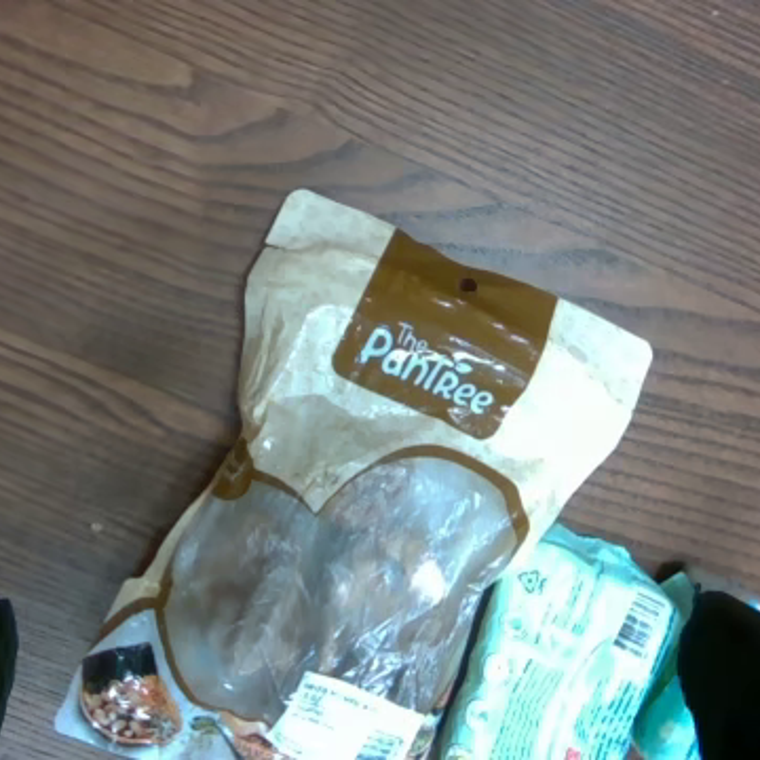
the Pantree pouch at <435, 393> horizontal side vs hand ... Right.
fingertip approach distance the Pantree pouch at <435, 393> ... 15.3 centimetres.
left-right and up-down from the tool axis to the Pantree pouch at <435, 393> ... Right 3.6 centimetres and down 4.2 centimetres.
